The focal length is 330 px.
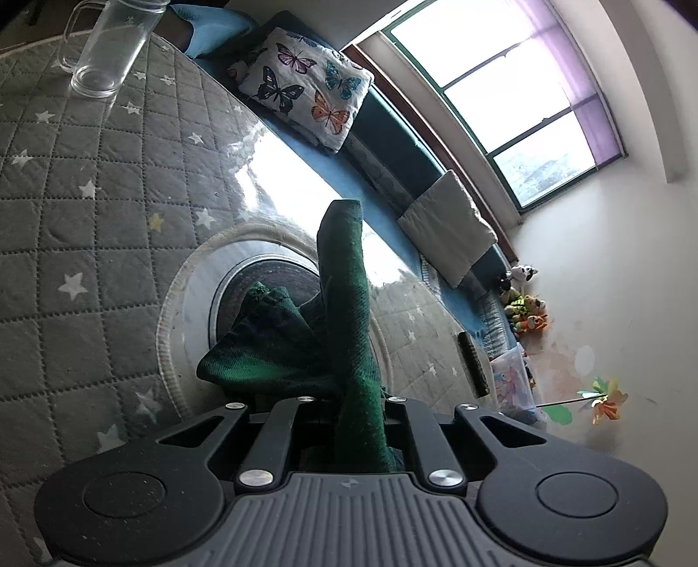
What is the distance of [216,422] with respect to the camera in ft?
0.289

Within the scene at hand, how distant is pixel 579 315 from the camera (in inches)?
67.09

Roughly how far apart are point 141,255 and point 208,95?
347mm

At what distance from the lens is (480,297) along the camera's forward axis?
218.7 cm

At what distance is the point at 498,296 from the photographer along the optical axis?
214.1 centimetres

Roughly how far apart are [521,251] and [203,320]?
269.4 cm

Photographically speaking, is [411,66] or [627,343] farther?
[411,66]

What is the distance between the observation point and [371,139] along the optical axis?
1.643 metres

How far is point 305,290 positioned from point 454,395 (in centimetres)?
37.6

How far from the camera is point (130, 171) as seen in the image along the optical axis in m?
0.254

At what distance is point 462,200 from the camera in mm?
1768

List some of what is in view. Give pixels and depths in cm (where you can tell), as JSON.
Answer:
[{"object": "clear glass jug", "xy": [109, 47]}, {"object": "grey cushion", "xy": [449, 227], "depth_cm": 183.8}, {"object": "grey star-quilted cover", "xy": [65, 183]}, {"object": "cloth", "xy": [344, 305]}, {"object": "butterfly cushion", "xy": [305, 87], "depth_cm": 122.1}]

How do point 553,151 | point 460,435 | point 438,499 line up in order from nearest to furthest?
point 438,499
point 460,435
point 553,151

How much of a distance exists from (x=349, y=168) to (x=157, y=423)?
5.452ft

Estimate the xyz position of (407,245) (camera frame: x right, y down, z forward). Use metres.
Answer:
(0.317, -0.342, 1.758)

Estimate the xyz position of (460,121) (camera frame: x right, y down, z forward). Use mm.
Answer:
(874, -1475, 2170)

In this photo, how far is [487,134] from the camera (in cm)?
223.9

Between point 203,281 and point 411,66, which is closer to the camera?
point 203,281
